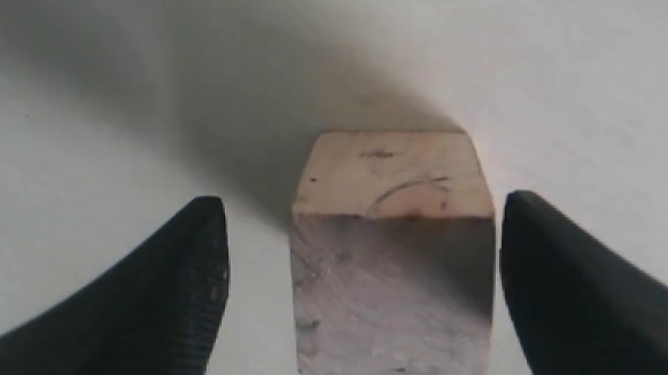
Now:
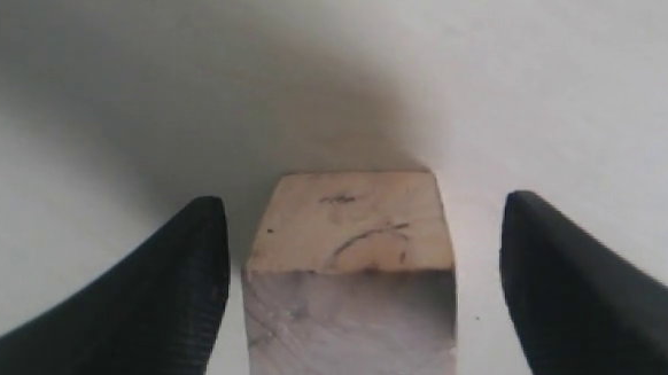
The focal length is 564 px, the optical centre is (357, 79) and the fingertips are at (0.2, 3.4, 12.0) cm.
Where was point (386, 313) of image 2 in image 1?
[426, 258]
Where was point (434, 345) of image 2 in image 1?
[472, 290]
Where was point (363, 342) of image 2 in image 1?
[403, 285]
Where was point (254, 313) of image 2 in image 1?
[300, 254]
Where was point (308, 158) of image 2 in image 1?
[346, 117]
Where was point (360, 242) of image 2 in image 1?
[401, 191]
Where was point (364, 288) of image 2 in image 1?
[405, 234]
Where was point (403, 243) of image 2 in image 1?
[443, 194]
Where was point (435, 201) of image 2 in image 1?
[472, 158]
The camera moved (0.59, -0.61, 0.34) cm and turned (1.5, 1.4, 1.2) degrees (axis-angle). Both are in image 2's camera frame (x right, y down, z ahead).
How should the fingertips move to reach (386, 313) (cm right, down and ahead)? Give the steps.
Match in image 1: (426, 258)
Lens distortion: small
Without the rotation = (426, 258) rotated by (-1.5, -1.4, -1.2) degrees = (416, 273)
Shift in y = 273 − 313 = -40 px
Pixels from centre = 273 − 79 = 194 px
Depth = (focal length × move down − pixels from centre × move ahead) ÷ shift = (564 × (-0.61) − 194 × 0.34) ÷ (-40) = (-344.04 − 65.96) ÷ (-40) = -410 ÷ (-40) = 10.2 cm
Right of the camera = (x − centre x) × depth ÷ focal length = (386 − 357) × 10.2 ÷ 564 = 0.5 cm
Down from the camera = (y − centre y) × depth ÷ focal length = (313 − 79) × 10.2 ÷ 564 = 4.2 cm
From the fingertips = (right, down, depth) − fingertips = (0.5, 4.2, 10.2) − (0.2, 3.4, 12.0) = (0.3, 0.8, -1.8) cm
If I closed now, would that point be between the fingertips? yes
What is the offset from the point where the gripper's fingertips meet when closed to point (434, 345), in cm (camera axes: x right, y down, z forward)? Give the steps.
Match in image 1: (472, 290)
Lens distortion: small
Without the rotation = (472, 290) rotated by (-1.5, -1.4, -1.2) degrees = (463, 304)
Shift in y = 304 − 345 = -41 px
Pixels from centre = 304 − 79 = 225 px
Depth = (focal length × move down − pixels from centre × move ahead) ÷ shift = (564 × (-0.61) − 225 × 0.34) ÷ (-41) = (-344.04 − 76.5) ÷ (-41) = -420.54 ÷ (-41) = 10.3 cm
Right of the camera = (x − centre x) × depth ÷ focal length = (434 − 357) × 10.3 ÷ 564 = 1.4 cm
Down from the camera = (y − centre y) × depth ÷ focal length = (345 − 79) × 10.3 ÷ 564 = 4.9 cm
From the fingertips = (right, down, depth) − fingertips = (1.4, 4.9, 10.3) − (0.2, 3.4, 12.0) = (1.2, 1.5, -1.7) cm
If I closed now, would that point be between the fingertips? yes
